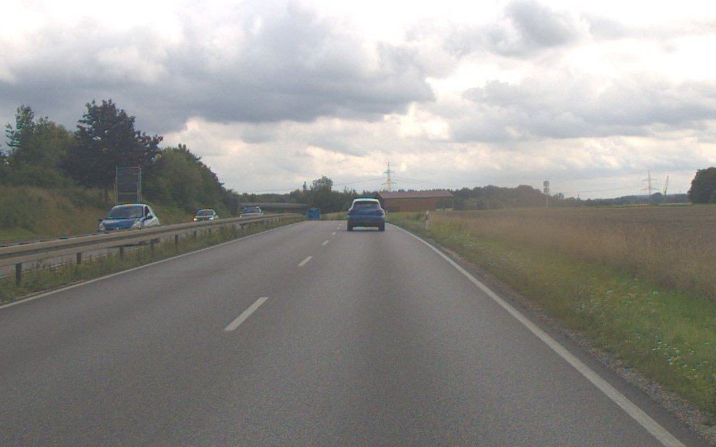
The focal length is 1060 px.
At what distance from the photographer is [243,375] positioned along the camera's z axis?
9.24 metres

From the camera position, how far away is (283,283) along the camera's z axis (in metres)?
19.0

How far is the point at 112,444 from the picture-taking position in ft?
22.1

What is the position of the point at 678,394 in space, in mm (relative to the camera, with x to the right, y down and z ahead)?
(2570, 1307, 8408)

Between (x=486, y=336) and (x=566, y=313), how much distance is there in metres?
2.42

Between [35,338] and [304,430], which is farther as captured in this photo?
[35,338]

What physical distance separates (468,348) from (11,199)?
73858 millimetres

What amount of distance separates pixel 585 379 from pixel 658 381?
2.15 ft

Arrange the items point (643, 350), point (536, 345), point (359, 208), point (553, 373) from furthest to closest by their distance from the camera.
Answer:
point (359, 208) > point (536, 345) > point (643, 350) > point (553, 373)

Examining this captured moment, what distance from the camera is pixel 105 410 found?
7.83m

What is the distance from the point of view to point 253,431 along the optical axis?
7.02 m

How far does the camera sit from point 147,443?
22.1 ft

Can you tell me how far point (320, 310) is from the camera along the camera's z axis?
14.6 m

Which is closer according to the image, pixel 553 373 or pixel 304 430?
pixel 304 430

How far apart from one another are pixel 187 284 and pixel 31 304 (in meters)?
3.70

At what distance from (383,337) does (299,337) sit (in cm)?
94

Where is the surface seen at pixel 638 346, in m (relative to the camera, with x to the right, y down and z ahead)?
(2.83, 1.19, 10.56)

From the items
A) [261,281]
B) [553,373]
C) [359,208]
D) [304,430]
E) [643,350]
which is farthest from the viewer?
[359,208]

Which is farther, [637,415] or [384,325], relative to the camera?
[384,325]

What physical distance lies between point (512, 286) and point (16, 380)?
11.1 m

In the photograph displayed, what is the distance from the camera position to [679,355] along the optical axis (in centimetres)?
960

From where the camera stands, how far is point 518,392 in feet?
27.6

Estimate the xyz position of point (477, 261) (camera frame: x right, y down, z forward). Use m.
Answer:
(2.95, 0.89, 25.89)
